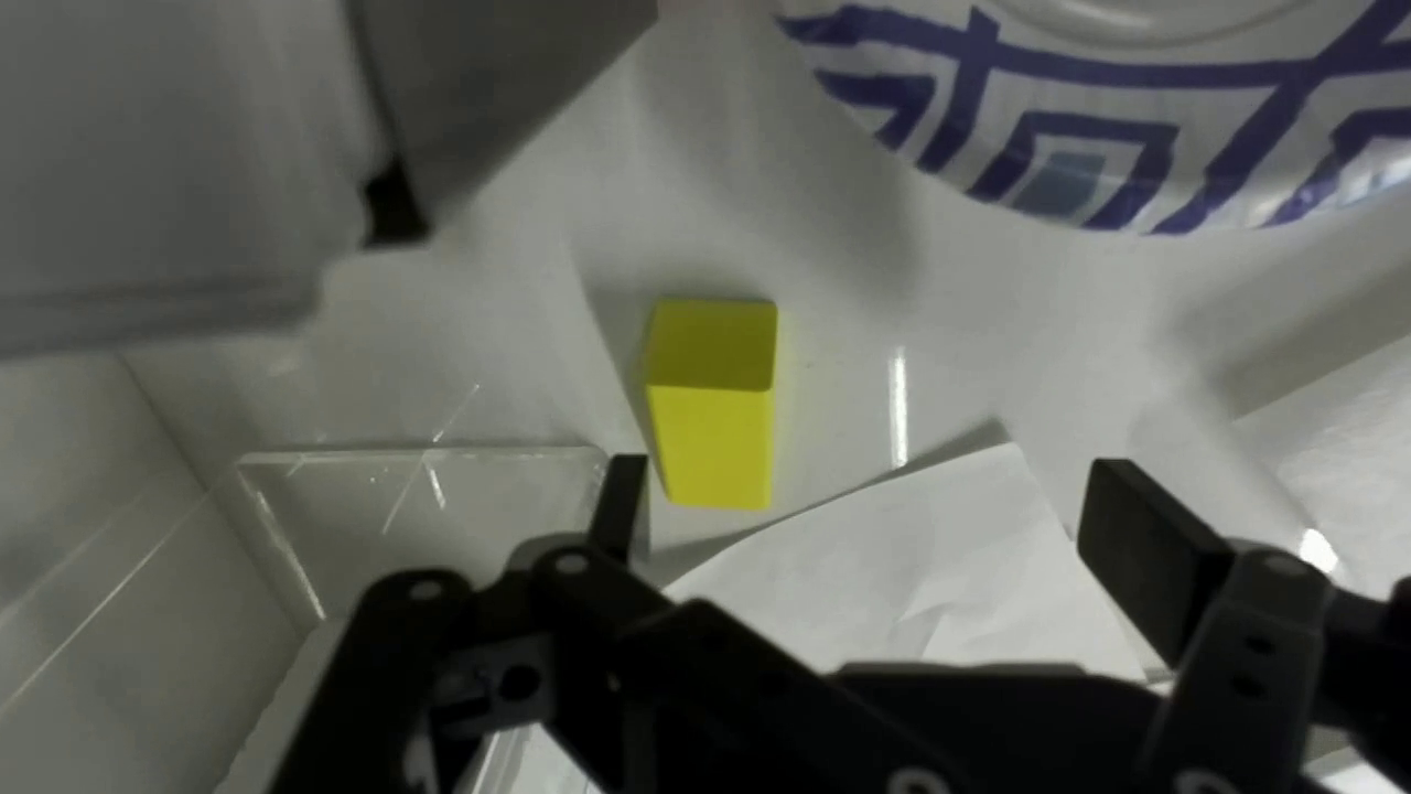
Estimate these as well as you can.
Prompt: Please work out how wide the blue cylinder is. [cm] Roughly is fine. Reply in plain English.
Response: I can't tell, because I don't see any blue cylinder.

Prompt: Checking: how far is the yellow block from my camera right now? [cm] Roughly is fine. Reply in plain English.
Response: The yellow block sits 19 cm from the camera.

